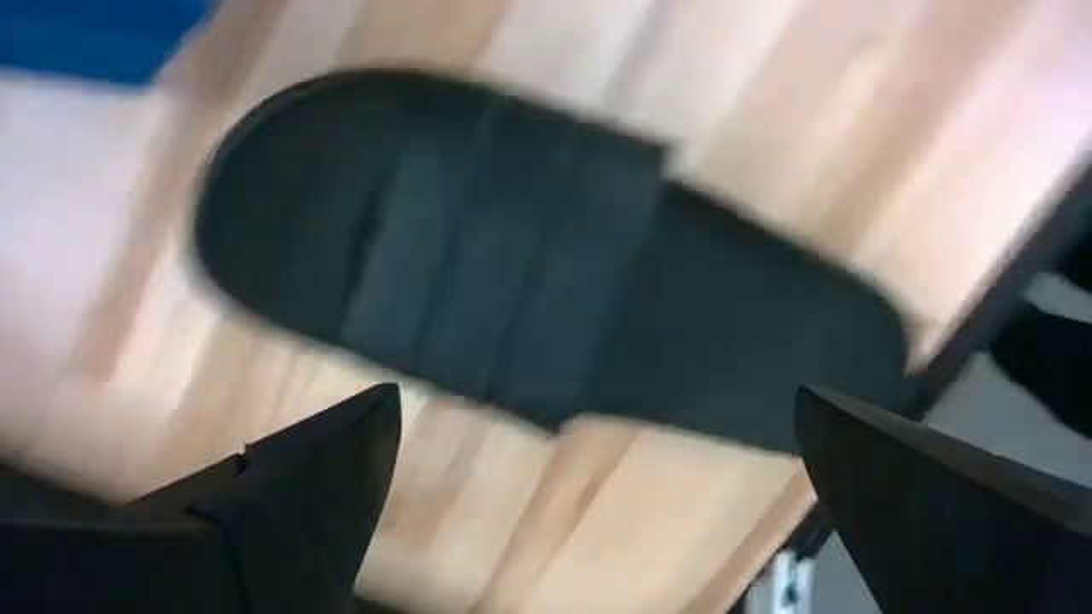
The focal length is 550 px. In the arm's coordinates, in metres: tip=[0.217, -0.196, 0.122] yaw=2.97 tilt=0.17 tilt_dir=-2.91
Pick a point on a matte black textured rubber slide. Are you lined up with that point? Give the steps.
Matte black textured rubber slide: pixel (449, 229)
Where the gripper would land: (529, 278)
Gap right in the image: about -0.030 m
Gap up in the image: about 0.025 m
Image right, in the arm's axes = (cos(yaw), sin(yaw)) = (cos(2.97), sin(2.97)) = (-0.985, 0.171)
Image up, in the arm's axes = (-sin(yaw), cos(yaw)) = (-0.171, -0.985)
Move = gap right * image right + gap up * image up = -0.030 * (-0.985, 0.171) + 0.025 * (-0.171, -0.985) = (0.025, -0.030) m
New position = tip + move = (0.217, -0.196) + (0.025, -0.030) = (0.242, -0.226) m
Distance to move = sqrt(0.025^2 + (-0.030)^2) = 0.039 m
Lined up (within 0.02 m)? 0.039 >= 0.02, so no
